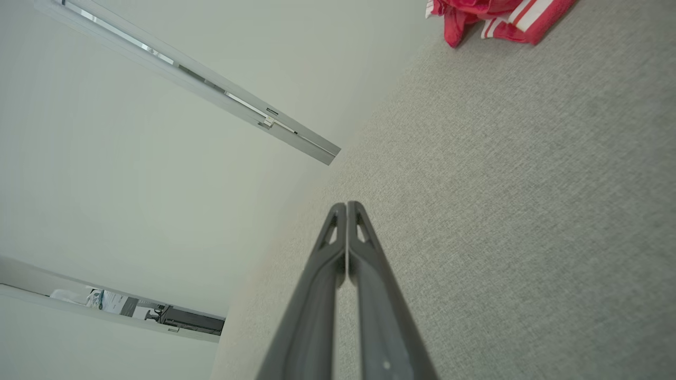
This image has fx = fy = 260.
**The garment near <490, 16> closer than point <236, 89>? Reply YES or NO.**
YES

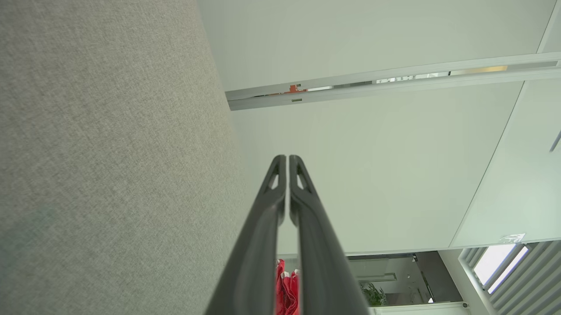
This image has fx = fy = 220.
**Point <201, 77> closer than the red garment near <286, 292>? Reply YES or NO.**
YES

